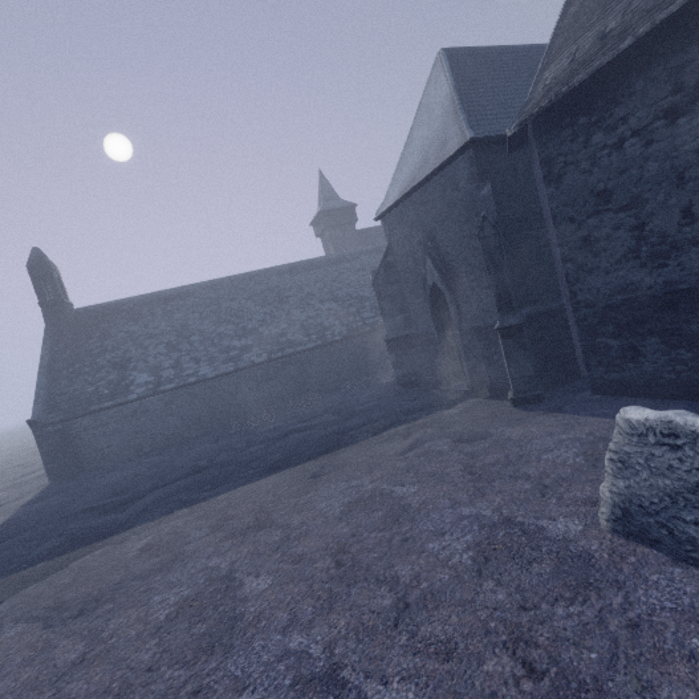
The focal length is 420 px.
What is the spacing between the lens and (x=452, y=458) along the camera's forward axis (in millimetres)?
9439

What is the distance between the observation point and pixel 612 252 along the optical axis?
31.1ft

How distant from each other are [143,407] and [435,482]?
19.1 metres

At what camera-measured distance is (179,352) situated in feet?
82.1

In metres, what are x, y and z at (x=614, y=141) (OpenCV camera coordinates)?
(5.56, -4.34, 8.82)

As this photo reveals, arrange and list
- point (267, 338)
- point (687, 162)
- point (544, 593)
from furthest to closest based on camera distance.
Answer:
point (267, 338)
point (687, 162)
point (544, 593)

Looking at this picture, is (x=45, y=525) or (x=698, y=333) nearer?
(x=698, y=333)

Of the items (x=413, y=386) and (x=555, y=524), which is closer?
(x=555, y=524)

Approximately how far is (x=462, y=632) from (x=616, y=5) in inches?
457

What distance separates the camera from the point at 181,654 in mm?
5473

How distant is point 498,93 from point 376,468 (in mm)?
12950

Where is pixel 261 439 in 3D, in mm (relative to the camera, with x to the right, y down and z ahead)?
(-3556, 3727, 17422)

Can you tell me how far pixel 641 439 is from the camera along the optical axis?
4.61m

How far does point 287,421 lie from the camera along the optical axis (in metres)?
20.0

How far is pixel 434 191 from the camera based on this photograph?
569 inches

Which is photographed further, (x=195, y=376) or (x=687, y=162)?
(x=195, y=376)

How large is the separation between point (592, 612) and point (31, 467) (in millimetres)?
36182

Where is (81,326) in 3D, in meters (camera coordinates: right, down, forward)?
(-16.12, -1.29, 26.48)

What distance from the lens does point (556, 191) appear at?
10.5m

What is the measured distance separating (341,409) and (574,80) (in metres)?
14.1

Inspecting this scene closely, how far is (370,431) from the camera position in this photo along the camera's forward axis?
1377 centimetres

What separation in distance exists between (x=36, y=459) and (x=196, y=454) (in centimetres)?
2469

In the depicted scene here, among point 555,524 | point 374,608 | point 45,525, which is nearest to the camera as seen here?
point 374,608
